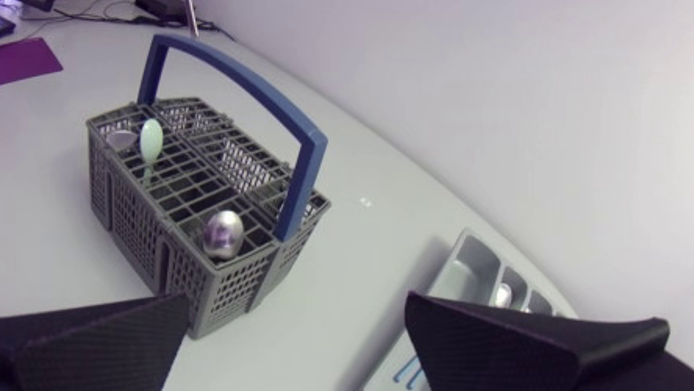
From the camera's point of view, is pixel (429, 179) more than 100 centimetres away? Format: JSON
Answer:
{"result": false}
Give me the range from the camera to pixel (191, 177). Use centimetres. Format: JSON
Answer:
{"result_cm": 28.3}
I'd like the distance from the camera to pixel (146, 265). Use centimetres. Format: JSON
Answer:
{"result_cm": 28.7}
Okay, pixel (233, 335) versus pixel (35, 124): which one's closer to the camera? Format: JSON
Answer:
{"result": "pixel (233, 335)"}
